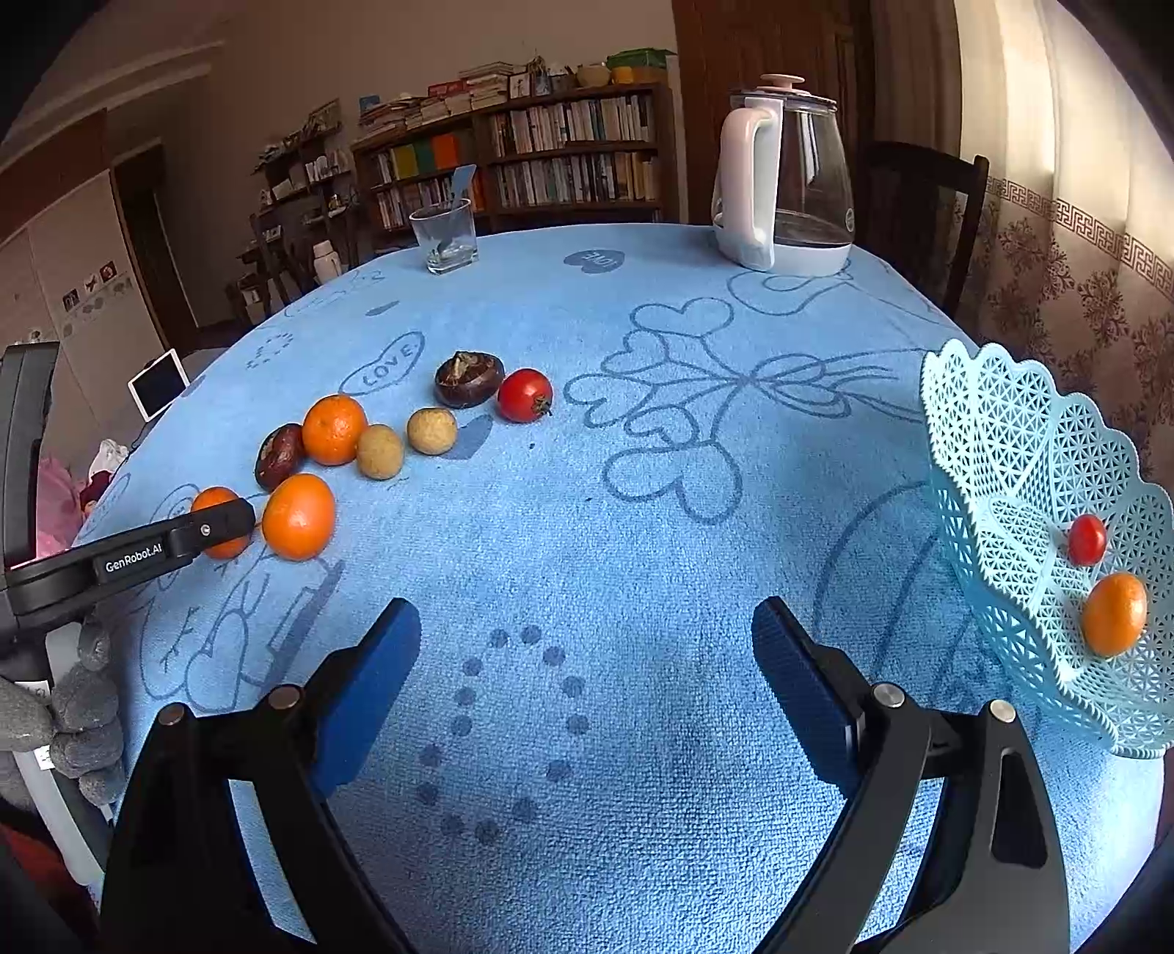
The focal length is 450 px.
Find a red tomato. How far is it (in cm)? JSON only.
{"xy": [523, 395], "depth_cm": 22.5}
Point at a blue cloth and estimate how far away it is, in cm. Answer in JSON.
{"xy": [585, 770], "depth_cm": 11.2}
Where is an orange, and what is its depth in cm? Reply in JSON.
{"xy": [299, 511], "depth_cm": 16.8}
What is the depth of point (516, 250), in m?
0.47
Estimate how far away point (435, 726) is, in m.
0.12
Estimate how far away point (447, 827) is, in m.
0.10
